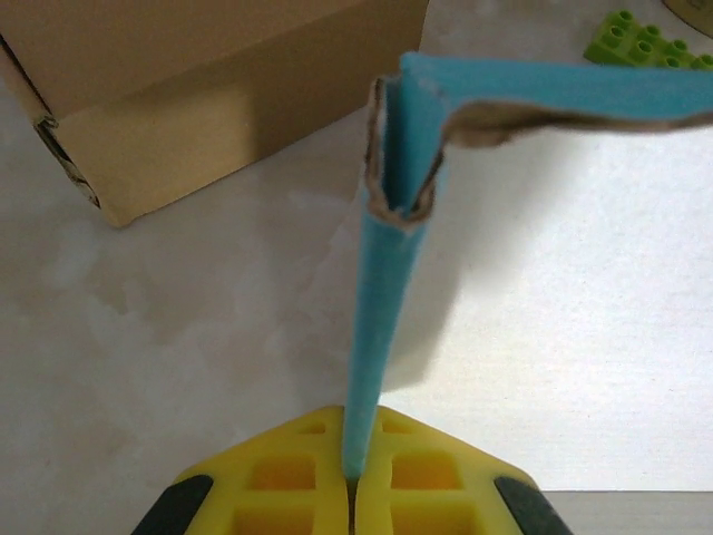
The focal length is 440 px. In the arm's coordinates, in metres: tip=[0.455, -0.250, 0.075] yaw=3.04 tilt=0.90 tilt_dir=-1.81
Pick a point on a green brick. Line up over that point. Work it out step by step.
Green brick: at (635, 40)
Where the gripper would land: (324, 446)
Error right in the image: about 0.158 m
Error up in the image: about 0.201 m
Image right, in the arm's axes = (cos(yaw), sin(yaw)) = (cos(3.04), sin(3.04)) = (-0.995, 0.101)
Image up, in the arm's axes = (-sin(yaw), cos(yaw)) = (-0.101, -0.995)
Move = error right * image right + error up * image up = 0.158 * (-0.995, 0.101) + 0.201 * (-0.101, -0.995) = (-0.178, -0.184) m
Target = tip + move = (0.455, -0.250) + (-0.178, -0.184) = (0.277, -0.434) m
Length of the move = sqrt((-0.178)^2 + (-0.184)^2) = 0.256 m
Already lined up (within 0.02 m)? 0.256 >= 0.02, so no
